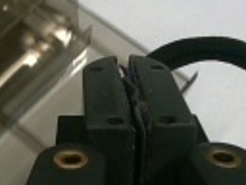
Operator: The surface at (x=120, y=108) — depth? Roughly is fine.
Robot: Roughly 9cm from the viewpoint.
Operator: Check which of the surface at (x=219, y=47) and the surface at (x=179, y=151) is farther from the camera.
Robot: The surface at (x=219, y=47) is further away.
Operator: From the camera, how far is the surface at (x=154, y=37)? Roughly is fine.
Robot: It's about 31cm away.
Operator: distance the surface at (x=135, y=114) and the surface at (x=101, y=124)
Roughly is fine.
Robot: About 1cm.
Operator: Camera-to-surface at (x=47, y=118) range? Roughly is fine.
Robot: Roughly 26cm.
